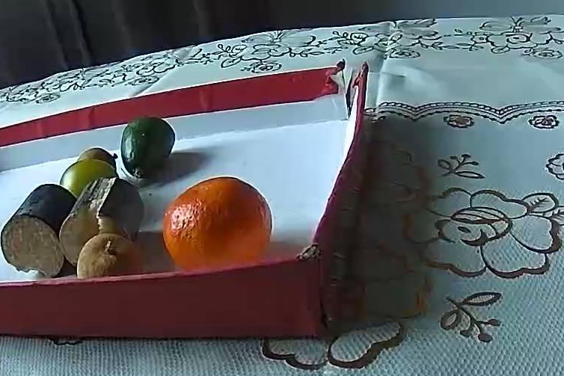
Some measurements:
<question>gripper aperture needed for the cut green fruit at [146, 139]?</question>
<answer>about 3.0cm</answer>
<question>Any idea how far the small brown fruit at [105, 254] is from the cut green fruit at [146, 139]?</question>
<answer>about 11.4cm</answer>
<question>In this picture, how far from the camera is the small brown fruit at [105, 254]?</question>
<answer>about 21.8cm</answer>
